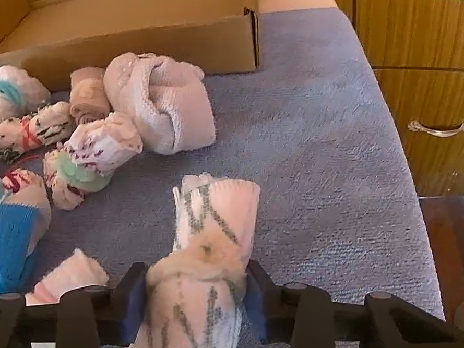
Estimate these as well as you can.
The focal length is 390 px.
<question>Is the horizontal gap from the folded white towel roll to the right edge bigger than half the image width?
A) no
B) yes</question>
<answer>B) yes</answer>
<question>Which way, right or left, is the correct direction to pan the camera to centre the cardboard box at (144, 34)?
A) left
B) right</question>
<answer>A) left</answer>
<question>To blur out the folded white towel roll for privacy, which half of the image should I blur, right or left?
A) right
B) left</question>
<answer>B) left</answer>
